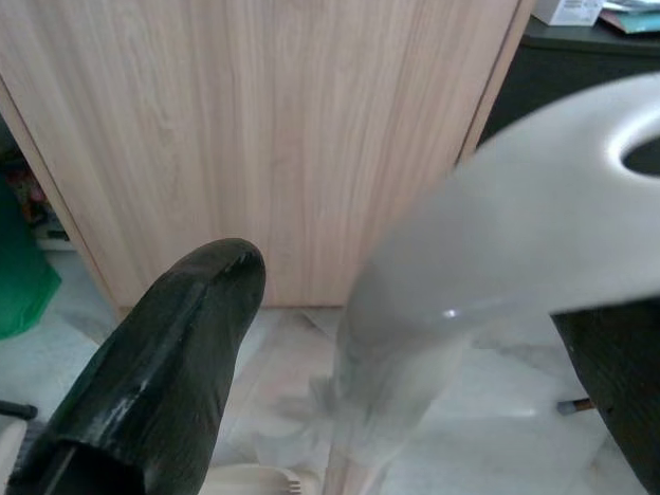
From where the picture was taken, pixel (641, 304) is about 6.7 centimeters away.
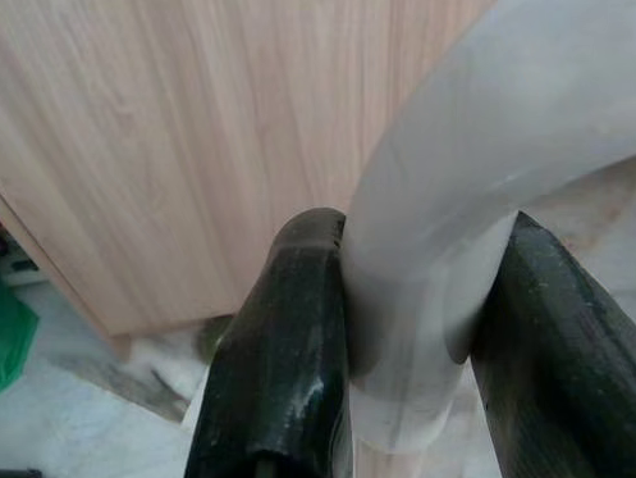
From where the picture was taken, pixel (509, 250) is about 6.9 centimeters away.
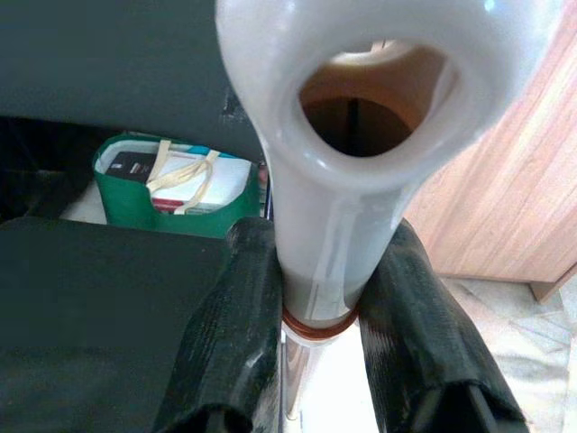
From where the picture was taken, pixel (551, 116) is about 58.4 centimeters away.
